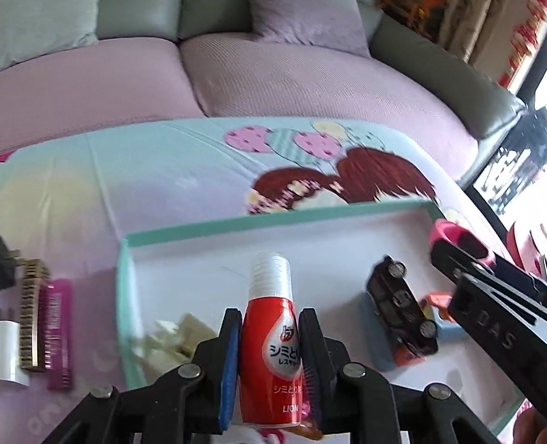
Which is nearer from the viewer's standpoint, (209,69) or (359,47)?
(209,69)

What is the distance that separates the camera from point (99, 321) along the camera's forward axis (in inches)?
6.34

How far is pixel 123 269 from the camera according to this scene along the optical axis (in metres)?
0.160

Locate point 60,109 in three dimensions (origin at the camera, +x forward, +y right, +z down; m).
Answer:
(0.323, -0.320, -0.180)

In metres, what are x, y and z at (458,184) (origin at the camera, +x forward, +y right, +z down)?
(0.865, 0.660, -0.147)

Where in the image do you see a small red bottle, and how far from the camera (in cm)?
(268,371), 9.4 cm

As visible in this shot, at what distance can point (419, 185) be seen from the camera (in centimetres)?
33.8

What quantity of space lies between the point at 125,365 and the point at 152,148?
228 millimetres

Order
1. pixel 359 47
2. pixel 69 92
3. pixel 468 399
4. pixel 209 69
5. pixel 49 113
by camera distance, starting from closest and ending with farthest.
pixel 468 399, pixel 49 113, pixel 69 92, pixel 209 69, pixel 359 47

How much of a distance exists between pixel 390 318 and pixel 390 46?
1116mm

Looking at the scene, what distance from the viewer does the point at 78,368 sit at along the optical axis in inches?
5.38

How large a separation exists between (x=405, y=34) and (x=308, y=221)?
1126 mm

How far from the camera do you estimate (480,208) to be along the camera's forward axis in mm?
1285

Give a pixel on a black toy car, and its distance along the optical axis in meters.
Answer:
(400, 310), 0.159 meters

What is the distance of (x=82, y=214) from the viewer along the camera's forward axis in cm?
21.0

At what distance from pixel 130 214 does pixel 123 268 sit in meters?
0.075

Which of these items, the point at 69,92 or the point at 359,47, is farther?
the point at 359,47

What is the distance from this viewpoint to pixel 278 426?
0.085 m

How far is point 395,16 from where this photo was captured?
99.1 cm

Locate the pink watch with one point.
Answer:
[457,241]

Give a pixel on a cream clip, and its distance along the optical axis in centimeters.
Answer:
(174, 336), 12.9 centimeters
